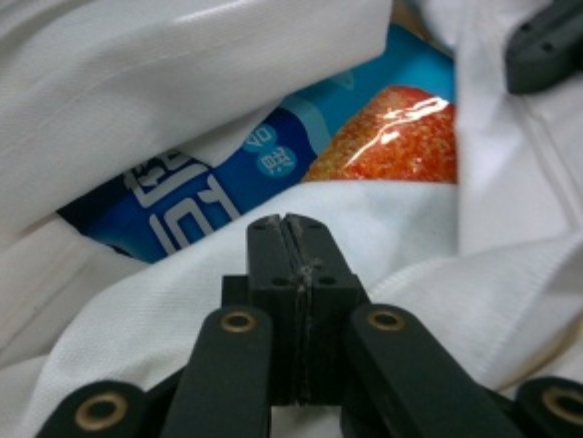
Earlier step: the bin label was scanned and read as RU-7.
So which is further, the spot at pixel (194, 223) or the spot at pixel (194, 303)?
spot at pixel (194, 223)
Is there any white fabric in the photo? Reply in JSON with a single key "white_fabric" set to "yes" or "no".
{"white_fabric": "yes"}
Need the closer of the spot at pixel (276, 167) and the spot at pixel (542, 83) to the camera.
spot at pixel (542, 83)
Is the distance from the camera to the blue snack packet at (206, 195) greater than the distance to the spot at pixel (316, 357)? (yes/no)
yes
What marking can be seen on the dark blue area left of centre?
It has large, pale printed characters on it.
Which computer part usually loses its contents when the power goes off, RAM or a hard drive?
RAM
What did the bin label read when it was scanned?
RU-7
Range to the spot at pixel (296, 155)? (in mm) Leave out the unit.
191
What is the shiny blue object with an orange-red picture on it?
It looks like a snack packet.
